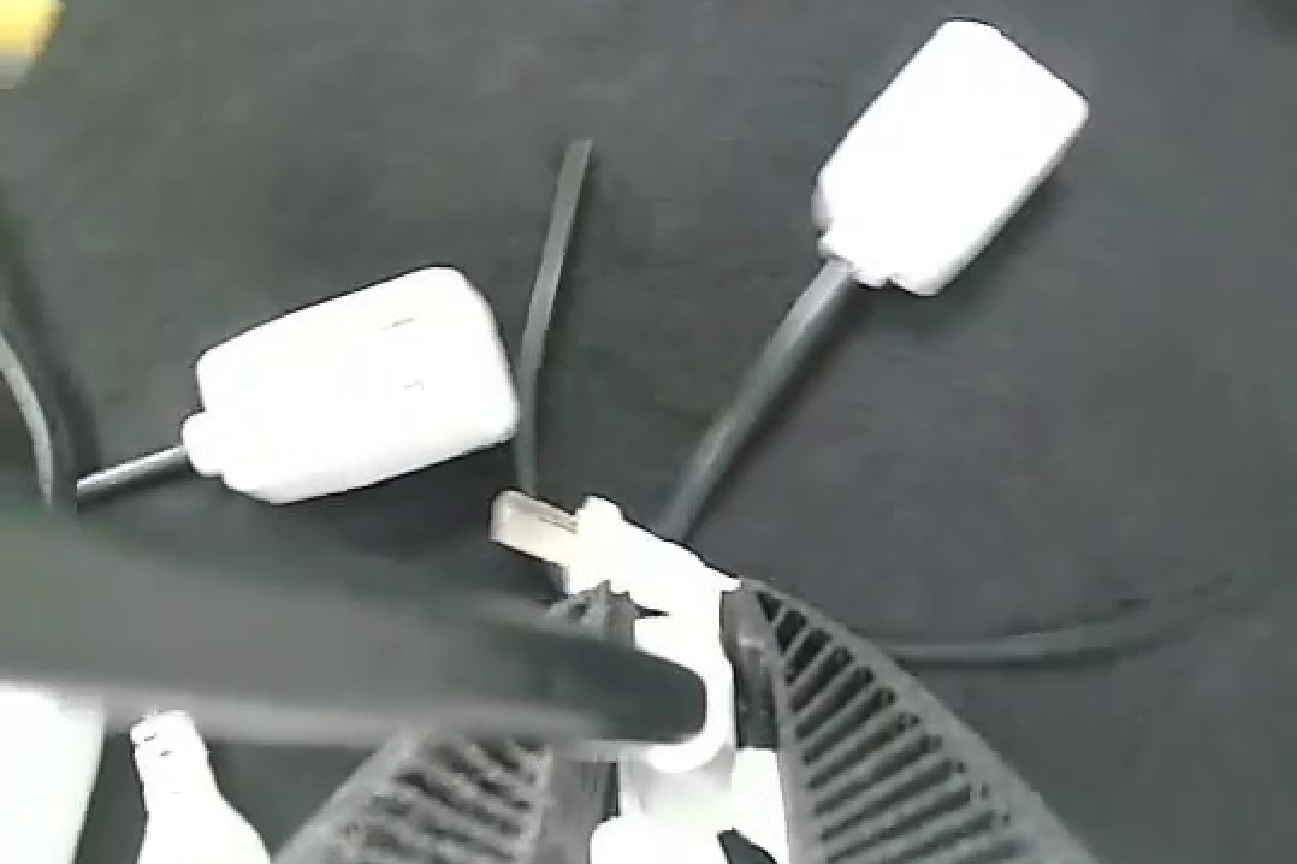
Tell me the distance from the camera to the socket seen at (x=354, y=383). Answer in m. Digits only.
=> 0.193
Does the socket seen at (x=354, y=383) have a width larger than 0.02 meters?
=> Yes
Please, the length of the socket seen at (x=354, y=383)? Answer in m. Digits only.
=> 0.060
